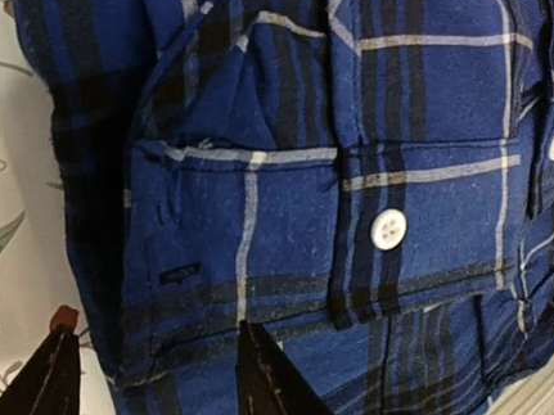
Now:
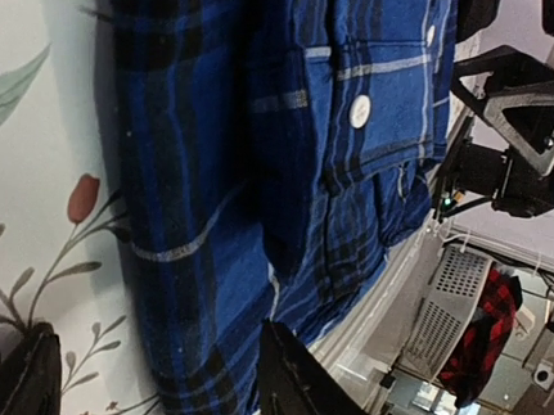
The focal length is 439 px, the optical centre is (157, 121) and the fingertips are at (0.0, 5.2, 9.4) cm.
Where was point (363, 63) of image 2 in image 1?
[388, 170]
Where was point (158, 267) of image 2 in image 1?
[112, 388]
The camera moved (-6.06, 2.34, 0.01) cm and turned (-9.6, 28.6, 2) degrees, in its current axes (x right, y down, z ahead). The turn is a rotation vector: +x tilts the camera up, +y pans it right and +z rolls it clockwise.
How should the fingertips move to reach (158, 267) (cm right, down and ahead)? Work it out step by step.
Same point in image 1: (112, 388)
Lens distortion: noticeable, but triangulation still works here
With the camera's turn undone = (112, 388) rotated by (9.6, -28.6, -2) degrees = (-117, 339)
Disparity in x = -117 − 158 = -275 px
Pixels from centre = -117 − 157 = -274 px
Depth = (focal length × move right − pixels from centre × move ahead) ÷ disparity = (439 × (-6.06) − (-274) × 0.01) ÷ (-275) = (-2660.34 − (-2.74)) ÷ (-275) = -2657.6 ÷ (-275) = 9.7 cm
Right of the camera ≈ 0.0 cm
Down from the camera ≈ 3.4 cm
Offset = (right, down, depth) − fingertips = (0.0, 3.4, 9.7) − (0.0, 5.2, 9.4) = (0.0, -1.8, 0.3) cm
If I closed now, would that point be between the fingertips? maybe
